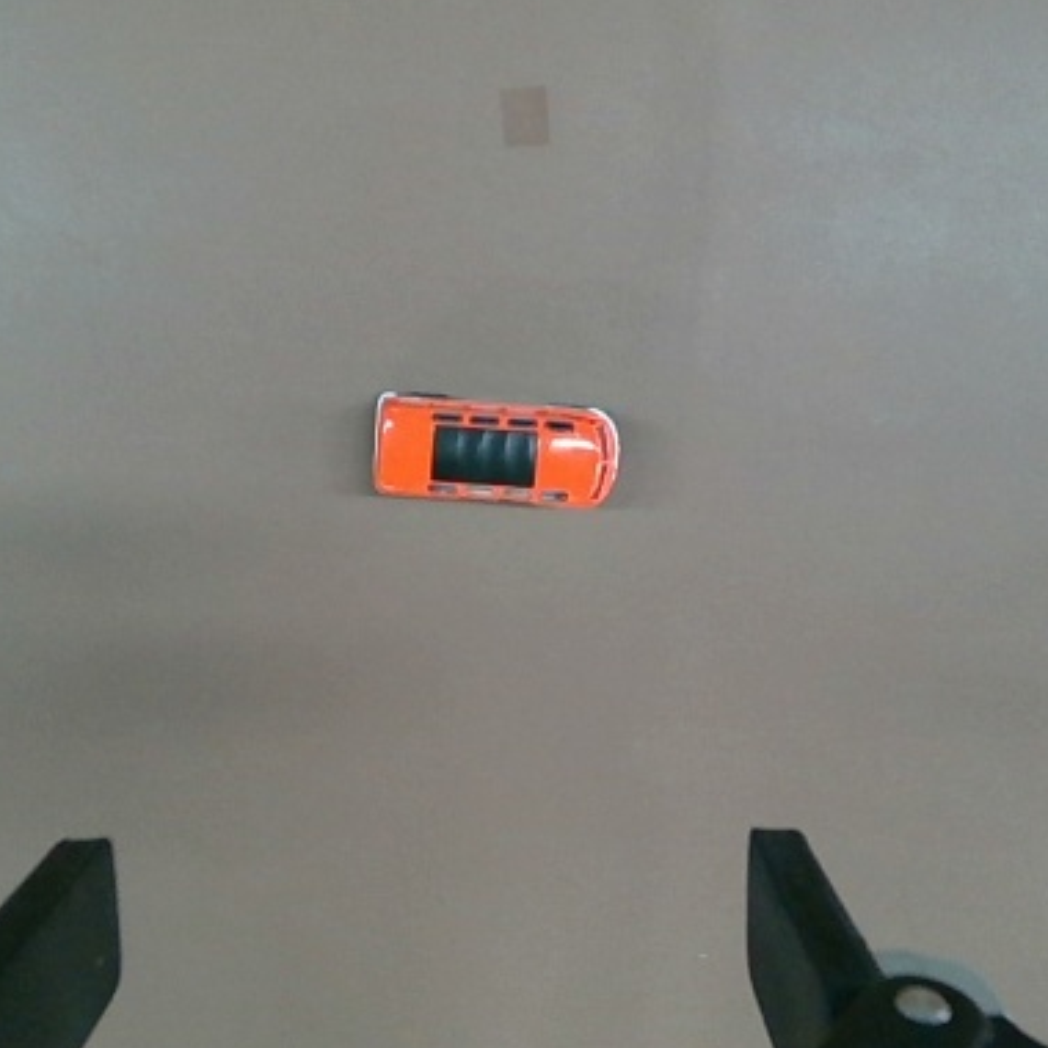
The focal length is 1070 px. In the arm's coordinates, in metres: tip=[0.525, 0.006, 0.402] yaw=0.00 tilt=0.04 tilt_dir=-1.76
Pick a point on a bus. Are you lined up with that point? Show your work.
Bus: pixel (495, 450)
Going straight down, the gripper lands at: (492, 489)
Error right in the picture ≈ 0.002 m
Error up in the picture ≈ 0.020 m
Picture right, in the arm's axes = (cos(yaw), sin(yaw)) = (cos(0.00), sin(0.00)) = (1.000, 0.000)
Picture up, in the arm's axes = (-sin(yaw), cos(yaw)) = (0.000, 1.000)
Move = error right × picture right + error up × picture up = 0.002 × (1.000, 0.000) + 0.020 × (0.000, 1.000) = (0.002, 0.020) m
Goal = tip + move = (0.525, 0.006) + (0.002, 0.020) = (0.527, 0.026) m
Length of the move = √(0.002² + 0.020²) = 0.02010 m
Lined up (within 0.02 m)? 0.02010 ≥ 0.02, so no
